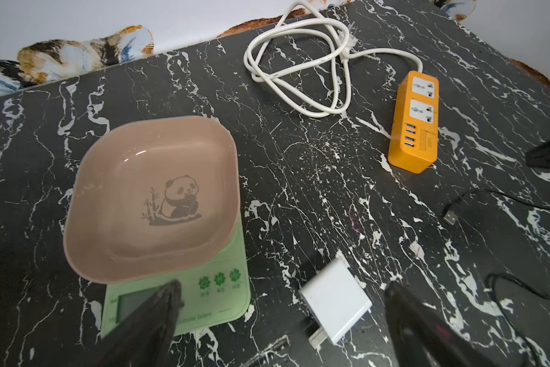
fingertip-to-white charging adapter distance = 13.1 cm
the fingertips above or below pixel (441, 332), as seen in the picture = Above
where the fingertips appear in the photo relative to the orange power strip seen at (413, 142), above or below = Below
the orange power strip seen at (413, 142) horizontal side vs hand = Right
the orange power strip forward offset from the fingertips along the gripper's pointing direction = 20.6 cm
